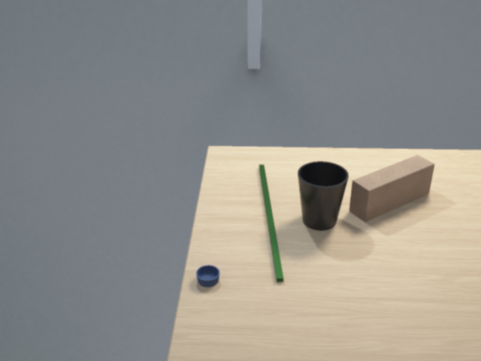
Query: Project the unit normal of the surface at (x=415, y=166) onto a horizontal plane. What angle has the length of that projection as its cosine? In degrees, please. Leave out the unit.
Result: 89
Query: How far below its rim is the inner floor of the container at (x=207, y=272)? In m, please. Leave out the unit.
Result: 0.010
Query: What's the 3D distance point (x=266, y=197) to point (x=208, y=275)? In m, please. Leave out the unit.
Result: 0.199
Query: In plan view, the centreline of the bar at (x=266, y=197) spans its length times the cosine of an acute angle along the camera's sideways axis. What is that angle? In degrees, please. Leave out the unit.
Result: 87
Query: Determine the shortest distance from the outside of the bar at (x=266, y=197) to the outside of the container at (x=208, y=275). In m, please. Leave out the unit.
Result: 0.074
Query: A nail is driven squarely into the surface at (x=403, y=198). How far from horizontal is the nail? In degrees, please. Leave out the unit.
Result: 0
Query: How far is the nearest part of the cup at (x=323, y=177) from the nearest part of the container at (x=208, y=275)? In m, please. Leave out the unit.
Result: 0.164
